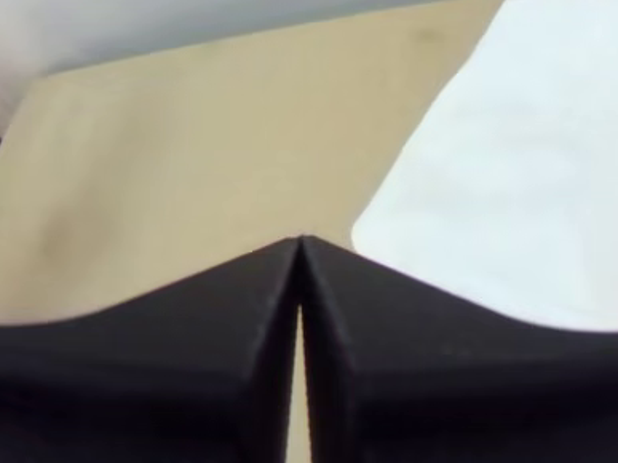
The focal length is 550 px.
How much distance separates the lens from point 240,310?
65 mm

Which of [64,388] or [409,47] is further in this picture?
[409,47]

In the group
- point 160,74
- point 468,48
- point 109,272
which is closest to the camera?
point 468,48

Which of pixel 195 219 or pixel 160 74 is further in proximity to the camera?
pixel 160 74

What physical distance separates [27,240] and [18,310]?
0.370 ft

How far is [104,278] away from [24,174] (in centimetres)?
37.4

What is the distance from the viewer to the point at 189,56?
0.65 m

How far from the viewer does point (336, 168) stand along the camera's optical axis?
438mm

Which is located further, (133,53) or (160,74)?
(133,53)

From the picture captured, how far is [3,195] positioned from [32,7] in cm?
32.6

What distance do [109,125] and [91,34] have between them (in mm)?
208

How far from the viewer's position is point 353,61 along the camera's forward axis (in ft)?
1.55

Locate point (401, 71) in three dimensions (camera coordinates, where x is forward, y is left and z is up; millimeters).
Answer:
(436, -77, 131)

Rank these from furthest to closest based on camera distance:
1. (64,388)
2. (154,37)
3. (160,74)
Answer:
1. (154,37)
2. (160,74)
3. (64,388)

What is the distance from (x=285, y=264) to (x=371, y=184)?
334 mm

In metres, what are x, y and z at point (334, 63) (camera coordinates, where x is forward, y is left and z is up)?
(0.487, -0.024, 0.154)

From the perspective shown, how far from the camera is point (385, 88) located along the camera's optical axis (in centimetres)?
43.9

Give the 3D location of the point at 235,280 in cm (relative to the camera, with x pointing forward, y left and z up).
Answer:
(7.7, 1.0, -0.7)

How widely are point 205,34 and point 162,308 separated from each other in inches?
27.92

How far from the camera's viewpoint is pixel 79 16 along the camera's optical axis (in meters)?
0.75

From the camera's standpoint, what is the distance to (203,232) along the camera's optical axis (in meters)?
0.50

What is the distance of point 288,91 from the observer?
51.0 cm

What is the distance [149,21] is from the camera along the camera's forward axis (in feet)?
2.34
